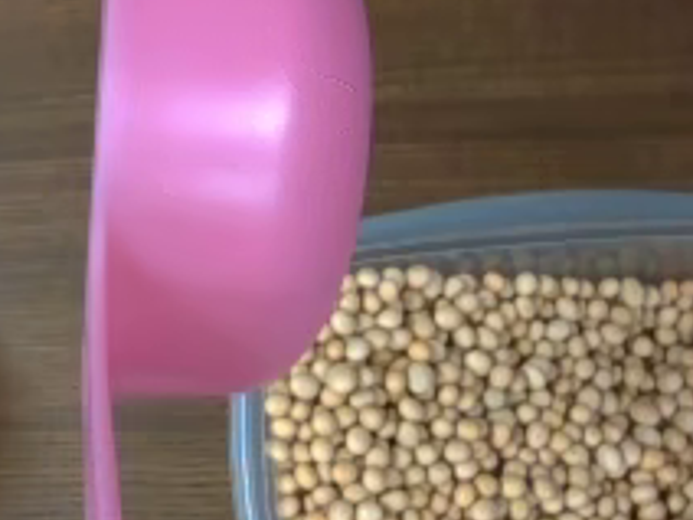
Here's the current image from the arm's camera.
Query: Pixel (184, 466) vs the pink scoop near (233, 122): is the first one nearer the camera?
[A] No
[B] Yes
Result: A
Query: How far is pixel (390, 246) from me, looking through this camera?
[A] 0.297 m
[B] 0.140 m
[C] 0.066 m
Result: A
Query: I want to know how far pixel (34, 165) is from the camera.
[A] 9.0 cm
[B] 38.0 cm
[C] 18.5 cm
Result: B
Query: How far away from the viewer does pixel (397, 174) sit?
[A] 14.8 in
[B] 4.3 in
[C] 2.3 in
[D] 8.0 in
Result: A
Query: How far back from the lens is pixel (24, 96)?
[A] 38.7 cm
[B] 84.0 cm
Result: A
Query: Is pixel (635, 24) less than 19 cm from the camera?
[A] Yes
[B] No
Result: B
